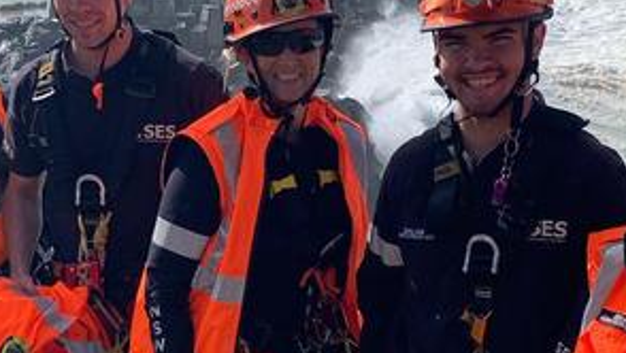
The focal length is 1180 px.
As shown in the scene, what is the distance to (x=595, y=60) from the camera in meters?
28.7

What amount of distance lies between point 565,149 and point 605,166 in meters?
0.14

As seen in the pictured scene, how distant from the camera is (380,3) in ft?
99.7

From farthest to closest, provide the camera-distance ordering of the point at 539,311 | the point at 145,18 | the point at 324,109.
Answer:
the point at 145,18
the point at 324,109
the point at 539,311

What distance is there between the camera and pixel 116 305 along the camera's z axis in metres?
4.75

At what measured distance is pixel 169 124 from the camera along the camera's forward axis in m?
4.65

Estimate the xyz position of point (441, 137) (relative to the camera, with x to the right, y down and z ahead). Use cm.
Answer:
(44, -13, 406)

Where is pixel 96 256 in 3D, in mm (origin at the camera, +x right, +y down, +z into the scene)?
(-873, 322, 4702)

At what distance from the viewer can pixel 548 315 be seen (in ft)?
12.7

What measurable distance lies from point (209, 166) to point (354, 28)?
2280cm

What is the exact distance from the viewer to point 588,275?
3.57m

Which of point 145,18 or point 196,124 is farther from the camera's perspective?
point 145,18

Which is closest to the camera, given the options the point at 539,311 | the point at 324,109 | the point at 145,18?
the point at 539,311

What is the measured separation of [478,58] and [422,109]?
1670 centimetres

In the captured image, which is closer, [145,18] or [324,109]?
[324,109]

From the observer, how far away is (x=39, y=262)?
4.86 metres

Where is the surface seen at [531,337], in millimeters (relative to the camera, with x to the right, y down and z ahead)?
(704, 521, 3846)

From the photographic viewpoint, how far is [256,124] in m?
4.26

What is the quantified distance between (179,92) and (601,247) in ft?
6.27

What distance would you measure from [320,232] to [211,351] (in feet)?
1.99

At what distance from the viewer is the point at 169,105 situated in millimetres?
4675

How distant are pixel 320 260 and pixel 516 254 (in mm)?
858

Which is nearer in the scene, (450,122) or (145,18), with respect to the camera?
(450,122)
